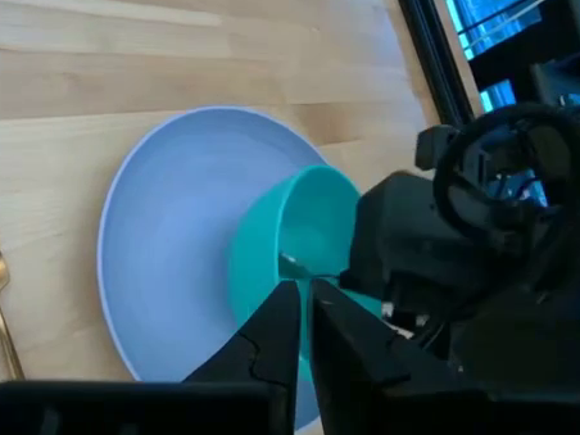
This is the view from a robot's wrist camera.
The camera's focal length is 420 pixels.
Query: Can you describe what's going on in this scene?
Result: A teal cup is tilted over a pale blue-lavender plate on a light wooden table, with black gripper fingers in the foreground. Another dark robotic arm reaches in from the right and seems to be at the cup. Part of a gold-coloured utensil shows at the left edge.
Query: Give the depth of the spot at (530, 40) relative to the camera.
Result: roughly 838 millimeters
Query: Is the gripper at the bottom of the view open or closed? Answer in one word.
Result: Closed
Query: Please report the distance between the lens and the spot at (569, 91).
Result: roughly 871 millimeters
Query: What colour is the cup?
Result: Teal green
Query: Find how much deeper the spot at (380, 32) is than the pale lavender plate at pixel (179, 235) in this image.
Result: roughly 288 millimeters
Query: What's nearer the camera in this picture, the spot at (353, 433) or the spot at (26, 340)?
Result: the spot at (353, 433)
